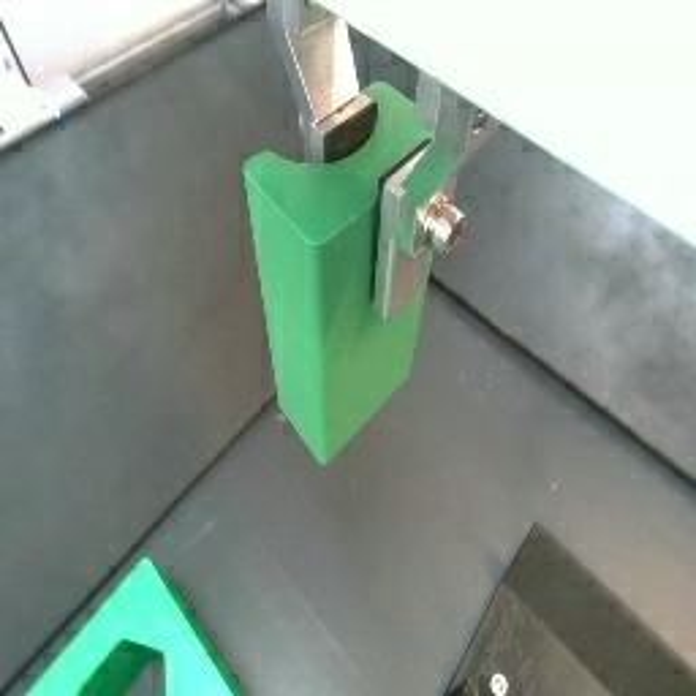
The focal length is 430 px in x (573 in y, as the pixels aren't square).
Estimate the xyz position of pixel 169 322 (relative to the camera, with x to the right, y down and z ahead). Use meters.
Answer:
(-0.128, -0.016, 0.321)

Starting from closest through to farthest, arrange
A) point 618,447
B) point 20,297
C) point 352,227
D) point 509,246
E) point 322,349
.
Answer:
point 352,227 < point 322,349 < point 20,297 < point 618,447 < point 509,246

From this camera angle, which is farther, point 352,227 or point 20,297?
point 20,297

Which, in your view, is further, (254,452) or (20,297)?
(254,452)

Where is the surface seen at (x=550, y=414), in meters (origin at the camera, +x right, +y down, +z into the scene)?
(0.180, 0.041, 0.362)

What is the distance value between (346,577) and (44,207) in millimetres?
280

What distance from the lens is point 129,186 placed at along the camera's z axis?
30.5 cm

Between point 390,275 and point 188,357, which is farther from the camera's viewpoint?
point 188,357

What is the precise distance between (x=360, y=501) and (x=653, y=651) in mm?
194

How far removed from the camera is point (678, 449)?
0.327 meters

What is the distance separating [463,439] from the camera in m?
0.354

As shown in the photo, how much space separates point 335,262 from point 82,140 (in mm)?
255

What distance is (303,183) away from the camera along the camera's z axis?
133mm

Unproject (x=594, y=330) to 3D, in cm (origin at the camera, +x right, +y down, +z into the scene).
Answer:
(21.3, -1.3, 35.5)

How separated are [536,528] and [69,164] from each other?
0.365 metres

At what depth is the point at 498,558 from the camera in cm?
30.9

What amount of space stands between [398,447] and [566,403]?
151 mm

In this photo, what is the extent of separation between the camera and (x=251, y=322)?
0.356 meters

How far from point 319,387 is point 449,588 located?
0.654ft

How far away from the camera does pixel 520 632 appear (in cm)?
28.0

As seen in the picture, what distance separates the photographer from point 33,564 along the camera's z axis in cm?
27.8

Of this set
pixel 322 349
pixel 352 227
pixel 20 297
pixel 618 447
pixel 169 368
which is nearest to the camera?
pixel 352 227

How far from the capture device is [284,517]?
0.327 m
